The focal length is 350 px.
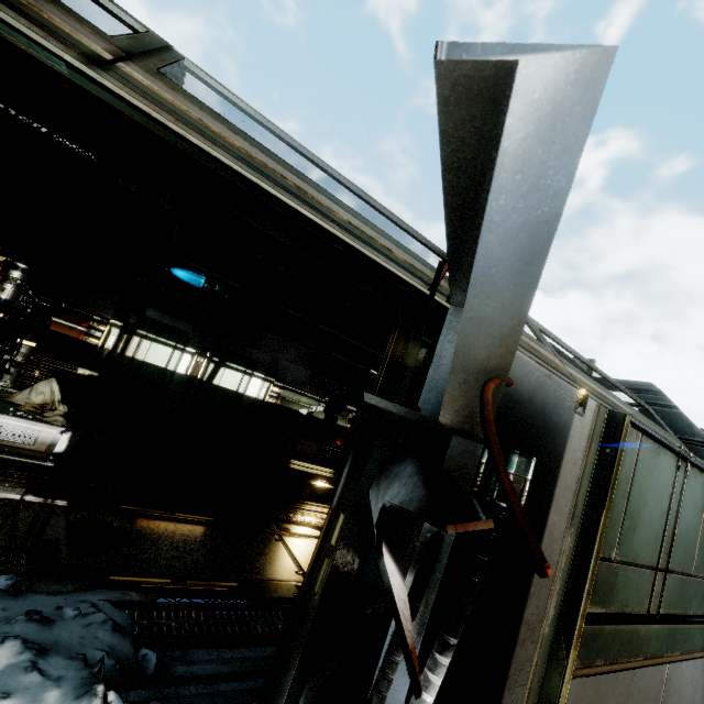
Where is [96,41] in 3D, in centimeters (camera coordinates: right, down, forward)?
(-102, -124, 140)

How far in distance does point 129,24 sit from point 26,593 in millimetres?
4367

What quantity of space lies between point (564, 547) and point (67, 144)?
736 cm

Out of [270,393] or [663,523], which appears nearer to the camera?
[663,523]

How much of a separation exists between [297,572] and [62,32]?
19.0 feet

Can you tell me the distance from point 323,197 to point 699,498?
176 inches

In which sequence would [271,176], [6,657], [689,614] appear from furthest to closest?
[689,614] → [6,657] → [271,176]

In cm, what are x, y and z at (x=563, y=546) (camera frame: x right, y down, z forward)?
(151, 138, 251)

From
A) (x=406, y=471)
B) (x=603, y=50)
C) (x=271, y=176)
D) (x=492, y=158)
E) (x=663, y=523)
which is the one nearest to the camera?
(x=603, y=50)

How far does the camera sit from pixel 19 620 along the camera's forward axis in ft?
8.23

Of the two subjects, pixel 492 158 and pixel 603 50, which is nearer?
pixel 603 50

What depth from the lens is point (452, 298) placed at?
67.9 inches

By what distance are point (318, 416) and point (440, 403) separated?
9.18 metres

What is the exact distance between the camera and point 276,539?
5.91 meters

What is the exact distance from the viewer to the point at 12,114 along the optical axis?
4.62 meters

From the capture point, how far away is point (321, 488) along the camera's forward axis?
8.68m

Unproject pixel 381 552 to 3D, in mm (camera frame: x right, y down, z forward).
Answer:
(83, 574, 1007)

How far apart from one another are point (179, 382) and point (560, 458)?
8.45m

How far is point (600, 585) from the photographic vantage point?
249 cm

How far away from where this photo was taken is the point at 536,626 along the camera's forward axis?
2.38 m

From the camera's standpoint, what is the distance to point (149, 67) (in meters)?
1.58

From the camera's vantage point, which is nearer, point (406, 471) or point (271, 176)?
point (406, 471)

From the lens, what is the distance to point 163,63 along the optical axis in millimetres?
1739
